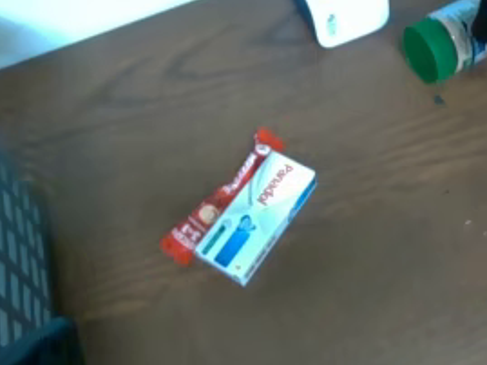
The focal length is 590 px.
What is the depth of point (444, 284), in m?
0.508
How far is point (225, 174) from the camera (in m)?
0.588
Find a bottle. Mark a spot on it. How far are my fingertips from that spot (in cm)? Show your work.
Where the fingertips would meet: pixel (317, 353), depth ≈ 9.5 cm
Bottle: pixel (446, 51), depth ≈ 57.7 cm
Forward = object depth − fingertip depth = 57.7 − 9.5 = 48.2 cm
Right of the fingertips ≈ 12.1 cm
Down from the fingertips ≈ -12.6 cm
Straight-line distance = √(forward² + right² + down²) = √(48.2² + 12.1² + (-12.6)²) = 51.3 cm
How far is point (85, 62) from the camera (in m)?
0.687
